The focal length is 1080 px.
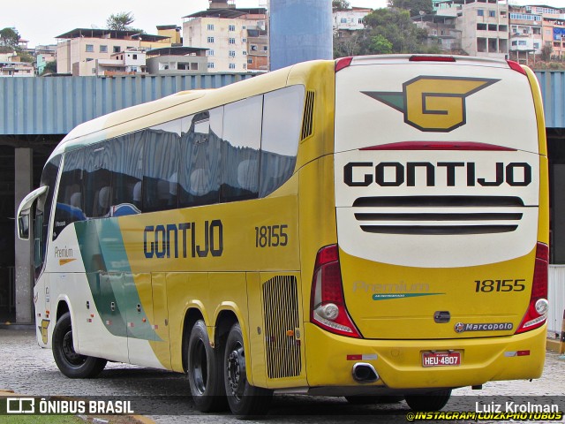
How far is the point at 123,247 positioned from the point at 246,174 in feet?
13.2

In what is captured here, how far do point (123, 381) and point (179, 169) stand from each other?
15.4ft

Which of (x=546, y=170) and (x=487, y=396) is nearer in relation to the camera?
(x=546, y=170)

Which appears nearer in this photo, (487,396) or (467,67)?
(467,67)

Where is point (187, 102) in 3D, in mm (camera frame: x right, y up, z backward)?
(-1173, 1358, -13328)

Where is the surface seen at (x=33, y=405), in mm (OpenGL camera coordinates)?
(-2815, -2185, -12219)

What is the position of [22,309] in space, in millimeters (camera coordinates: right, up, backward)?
(-7842, -2942, -32531)

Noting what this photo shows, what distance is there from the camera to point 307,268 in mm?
9914

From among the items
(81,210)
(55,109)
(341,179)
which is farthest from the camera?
(55,109)

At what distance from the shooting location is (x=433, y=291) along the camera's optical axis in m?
9.91

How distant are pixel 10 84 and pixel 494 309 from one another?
21.8 meters

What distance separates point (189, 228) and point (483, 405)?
3.97 m

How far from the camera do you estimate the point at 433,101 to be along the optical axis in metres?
10.1

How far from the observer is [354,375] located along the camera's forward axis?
9742 mm

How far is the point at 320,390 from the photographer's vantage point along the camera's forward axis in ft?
32.9

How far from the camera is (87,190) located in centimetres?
1644

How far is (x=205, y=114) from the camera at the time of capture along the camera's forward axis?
496 inches

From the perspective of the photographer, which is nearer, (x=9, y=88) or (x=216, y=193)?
(x=216, y=193)

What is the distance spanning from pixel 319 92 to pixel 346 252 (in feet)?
5.01

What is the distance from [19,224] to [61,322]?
8.72 ft

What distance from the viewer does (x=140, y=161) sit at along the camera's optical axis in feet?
47.6

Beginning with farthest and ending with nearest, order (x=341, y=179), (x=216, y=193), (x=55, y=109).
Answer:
1. (x=55, y=109)
2. (x=216, y=193)
3. (x=341, y=179)

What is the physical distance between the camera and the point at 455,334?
32.7ft
